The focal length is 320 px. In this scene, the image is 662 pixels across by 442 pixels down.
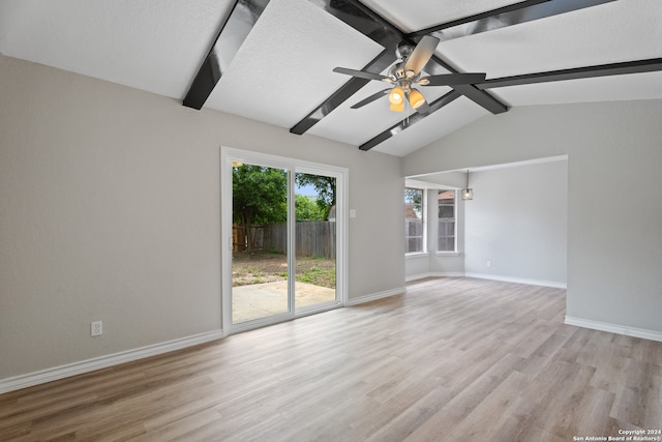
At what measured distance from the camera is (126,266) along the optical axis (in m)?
3.05

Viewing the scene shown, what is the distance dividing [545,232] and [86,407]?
25.0ft

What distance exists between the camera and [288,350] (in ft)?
10.8

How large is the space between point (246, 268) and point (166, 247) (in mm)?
1019

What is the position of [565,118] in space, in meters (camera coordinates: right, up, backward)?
(3.07, 1.34, -4.21)

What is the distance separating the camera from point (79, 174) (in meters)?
2.80

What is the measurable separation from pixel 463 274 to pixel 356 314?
4237 millimetres

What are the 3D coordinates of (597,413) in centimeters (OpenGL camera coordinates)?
(183, -132, -221)

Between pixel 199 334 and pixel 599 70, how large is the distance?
4.84m

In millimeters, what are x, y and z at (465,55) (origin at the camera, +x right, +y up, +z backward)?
(1338, 1641, -3188)

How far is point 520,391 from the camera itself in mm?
2479

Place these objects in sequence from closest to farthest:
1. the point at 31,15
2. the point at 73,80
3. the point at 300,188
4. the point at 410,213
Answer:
the point at 31,15 → the point at 73,80 → the point at 300,188 → the point at 410,213

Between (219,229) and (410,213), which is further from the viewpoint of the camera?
(410,213)

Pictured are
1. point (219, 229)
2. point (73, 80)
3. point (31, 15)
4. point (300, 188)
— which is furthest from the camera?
point (300, 188)

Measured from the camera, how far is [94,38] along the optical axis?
2449 mm

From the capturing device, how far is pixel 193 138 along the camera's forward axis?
346 cm

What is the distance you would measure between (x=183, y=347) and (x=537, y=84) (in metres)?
4.90

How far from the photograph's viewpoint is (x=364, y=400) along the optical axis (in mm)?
2359

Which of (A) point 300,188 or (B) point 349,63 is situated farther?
(A) point 300,188

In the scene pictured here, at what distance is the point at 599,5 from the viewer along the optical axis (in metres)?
2.25

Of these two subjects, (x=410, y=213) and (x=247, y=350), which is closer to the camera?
(x=247, y=350)

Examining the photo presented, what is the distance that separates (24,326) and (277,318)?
2.43 meters

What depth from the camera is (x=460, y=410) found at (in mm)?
2230
